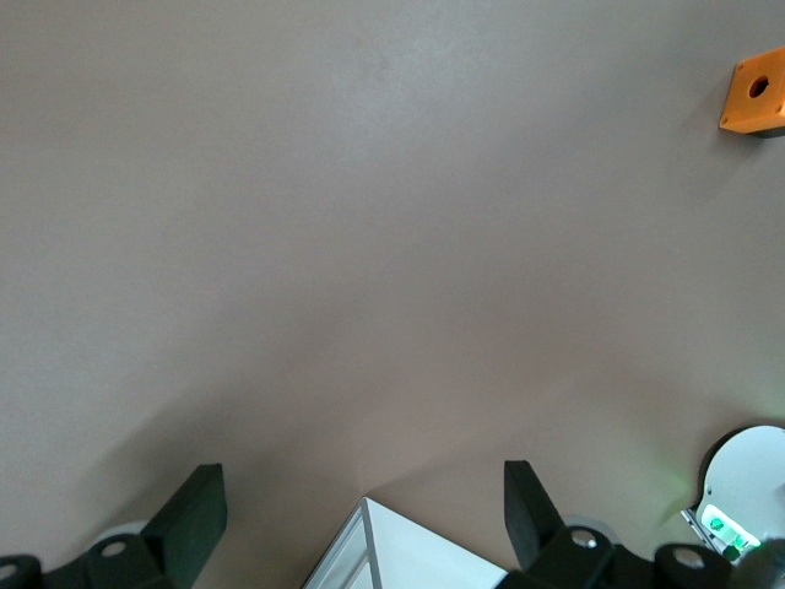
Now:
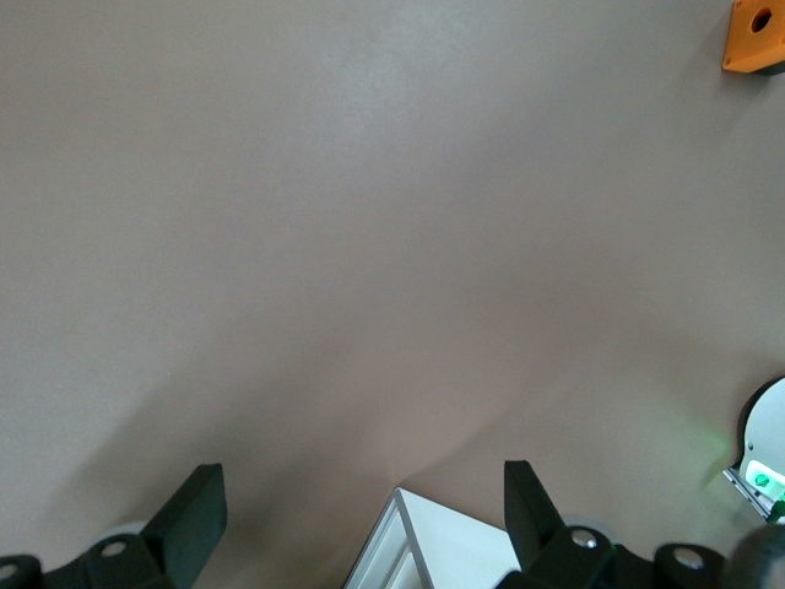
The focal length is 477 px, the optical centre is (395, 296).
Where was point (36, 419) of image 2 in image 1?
[22, 397]
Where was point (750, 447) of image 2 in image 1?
[708, 491]
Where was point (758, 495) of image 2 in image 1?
[712, 537]
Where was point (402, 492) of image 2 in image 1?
[369, 502]
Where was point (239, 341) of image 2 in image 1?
[226, 342]
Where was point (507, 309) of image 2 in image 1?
[488, 337]
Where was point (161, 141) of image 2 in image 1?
[170, 144]
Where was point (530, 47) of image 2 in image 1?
[535, 88]
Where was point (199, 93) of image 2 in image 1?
[211, 102]
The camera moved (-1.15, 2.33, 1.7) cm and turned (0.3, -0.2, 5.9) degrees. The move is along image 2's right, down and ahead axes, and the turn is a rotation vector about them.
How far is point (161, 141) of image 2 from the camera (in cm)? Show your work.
In image 1: (170, 144)
Lens distortion: small
With the camera's turn undone = (170, 144) rotated by (-0.3, 0.2, -5.9) degrees = (158, 171)
Shift in y = 171 - 141 = 30 px
Pixels from centre = 171 - 296 = -125 px
Depth = (focal length * move down - pixels from centre * move ahead) / shift = (477 * 2.33 - (-125) * 1.7) / 30 = (1111.41 - (-212.5)) / 30 = 1323.91 / 30 = 44.1 cm
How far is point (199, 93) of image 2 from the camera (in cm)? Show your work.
In image 1: (211, 102)
Lens distortion: small
With the camera's turn undone = (211, 102) rotated by (-0.3, 0.2, -5.9) degrees = (195, 125)
Shift in y = 125 - 93 = 32 px
Pixels from centre = 125 - 296 = -171 px
Depth = (focal length * move down - pixels from centre * move ahead) / shift = (477 * 2.33 - (-171) * 1.7) / 32 = (1111.41 - (-290.7)) / 32 = 1402.11 / 32 = 43.8 cm
